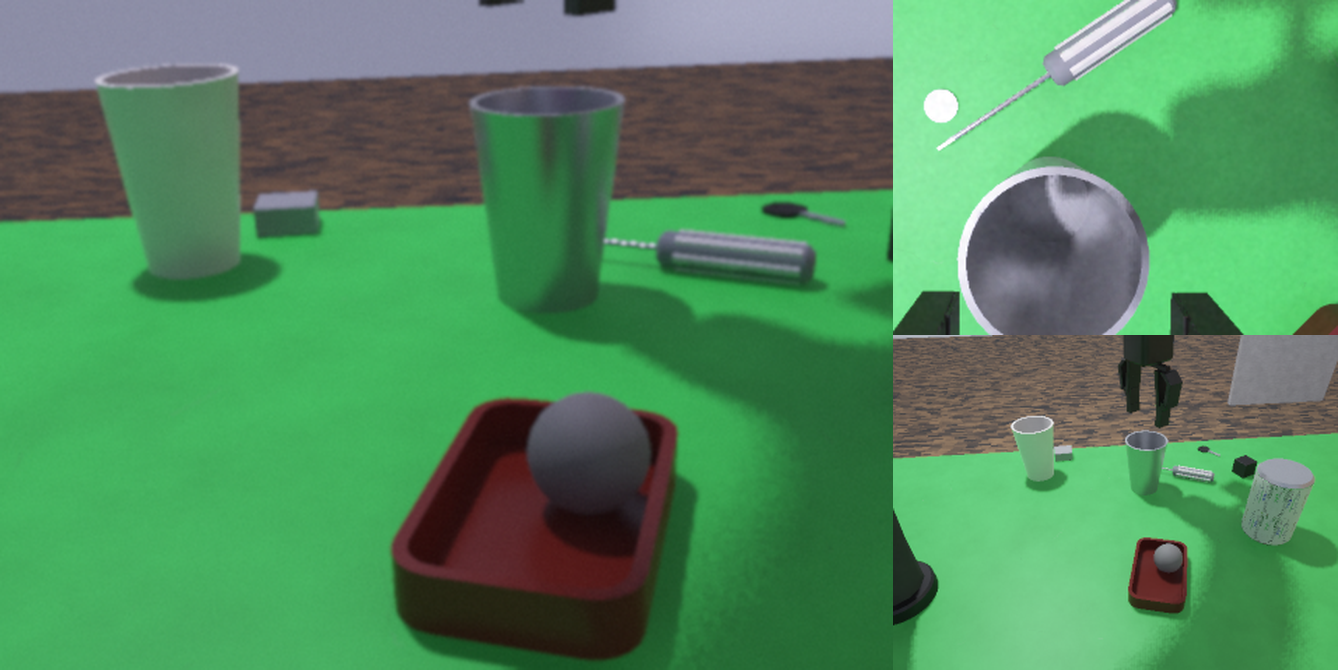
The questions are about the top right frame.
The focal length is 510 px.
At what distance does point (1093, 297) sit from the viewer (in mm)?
228

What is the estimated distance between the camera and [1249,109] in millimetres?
298

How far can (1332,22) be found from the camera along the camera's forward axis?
0.973ft

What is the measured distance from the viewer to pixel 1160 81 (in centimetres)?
28.8

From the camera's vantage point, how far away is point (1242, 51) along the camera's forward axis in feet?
0.96

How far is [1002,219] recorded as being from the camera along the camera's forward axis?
0.26m

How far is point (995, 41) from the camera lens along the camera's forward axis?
0.27 meters

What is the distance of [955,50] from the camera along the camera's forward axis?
268 mm

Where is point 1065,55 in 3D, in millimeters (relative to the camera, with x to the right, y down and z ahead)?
(-26, -58, 257)

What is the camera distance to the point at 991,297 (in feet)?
0.69
